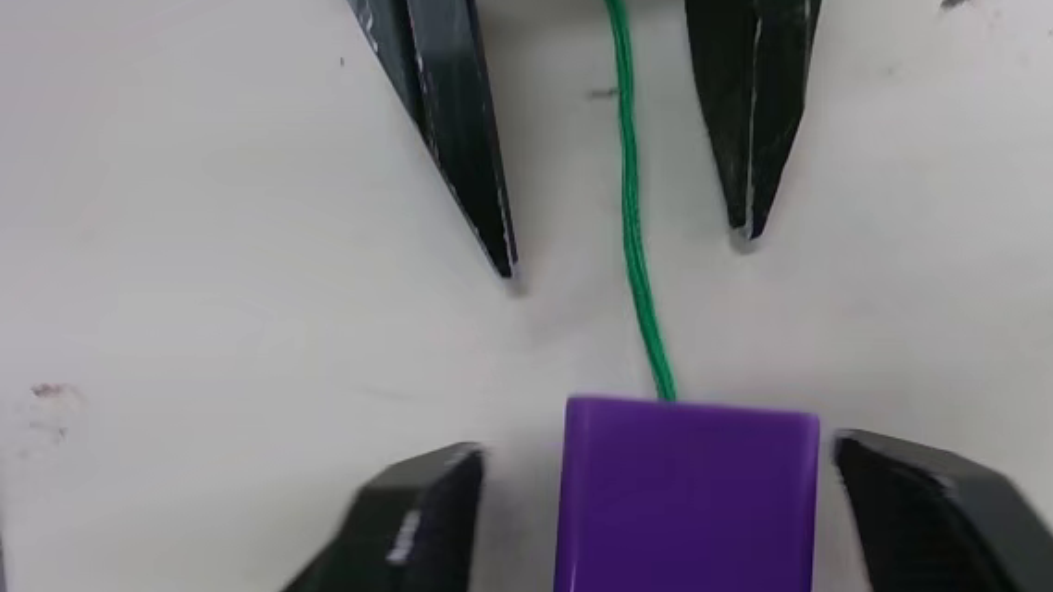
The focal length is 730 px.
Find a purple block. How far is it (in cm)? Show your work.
Position in the image: (685, 555)
Opposite edges: (560, 525), (813, 543)
Size in the image = sqrt((813 - 560)^2 + (543 - 525)^2) = 254 px
Real size: about 3.1 cm
Depth = focal length * real size / size in the image = 730 * 3.1 / 254 = 8.9 cm
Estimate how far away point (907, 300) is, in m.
0.114
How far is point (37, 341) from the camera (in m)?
0.115
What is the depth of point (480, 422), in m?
0.111
